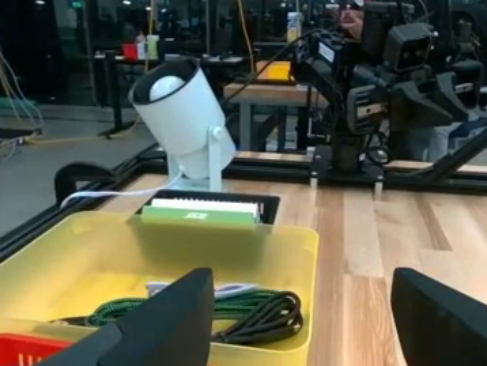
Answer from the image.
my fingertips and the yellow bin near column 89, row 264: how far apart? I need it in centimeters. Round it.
Roughly 41 cm.

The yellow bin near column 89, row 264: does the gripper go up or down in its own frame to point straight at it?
Down.

